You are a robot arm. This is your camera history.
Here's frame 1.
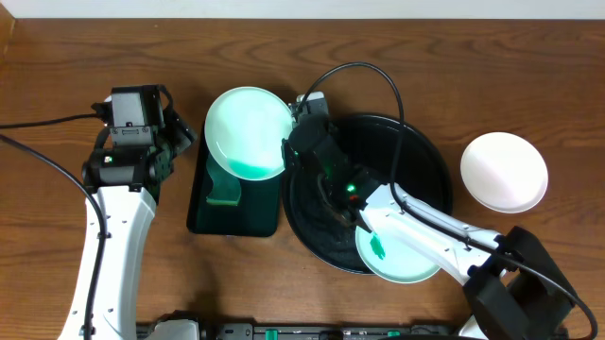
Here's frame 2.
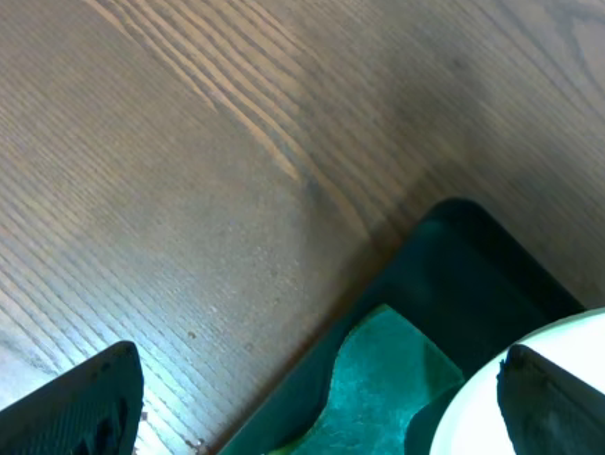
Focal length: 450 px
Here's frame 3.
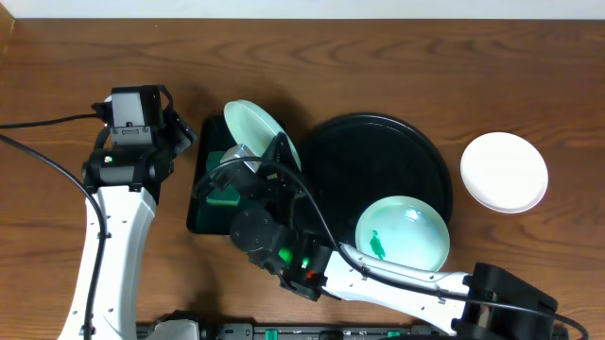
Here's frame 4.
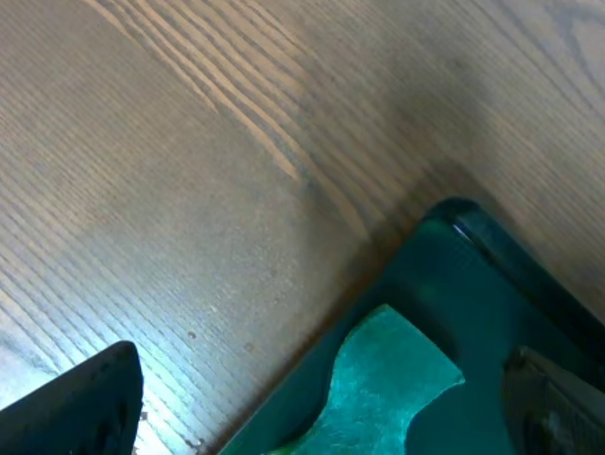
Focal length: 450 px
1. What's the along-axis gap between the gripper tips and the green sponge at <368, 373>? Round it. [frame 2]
about 5 inches
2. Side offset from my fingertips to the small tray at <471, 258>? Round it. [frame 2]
4 inches to the right
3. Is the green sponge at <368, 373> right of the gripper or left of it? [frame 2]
right
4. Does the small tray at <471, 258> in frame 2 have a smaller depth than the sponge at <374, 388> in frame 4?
no
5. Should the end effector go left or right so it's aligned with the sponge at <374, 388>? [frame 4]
right
